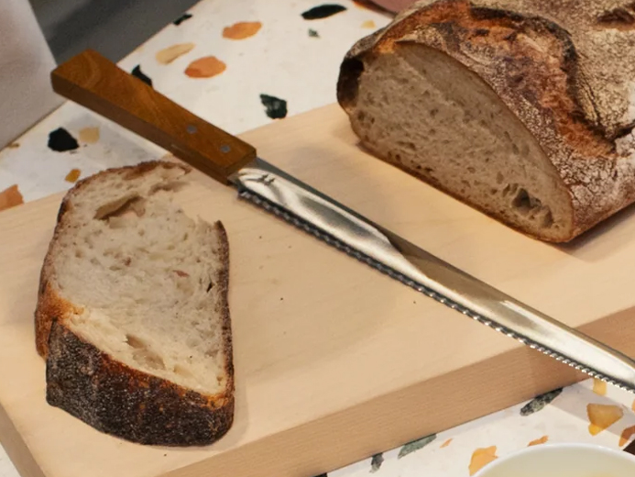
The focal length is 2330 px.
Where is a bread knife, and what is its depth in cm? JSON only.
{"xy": [329, 216], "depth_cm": 110.8}
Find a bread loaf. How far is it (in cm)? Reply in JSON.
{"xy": [538, 86], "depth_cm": 107.6}
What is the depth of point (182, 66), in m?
1.265
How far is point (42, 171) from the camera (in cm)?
120.8
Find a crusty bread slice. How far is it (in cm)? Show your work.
Pixel: (137, 308)
Opposite edges: (116, 170), (157, 441)
Span in pixels = √((157 - 116)² + (441 - 170)²) = 274 px
Physical span ≈ 12.5 cm
Depth = focal length × physical span / span in pixels = 2330 × 12.5 / 274 = 106.3 cm
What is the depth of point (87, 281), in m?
1.074
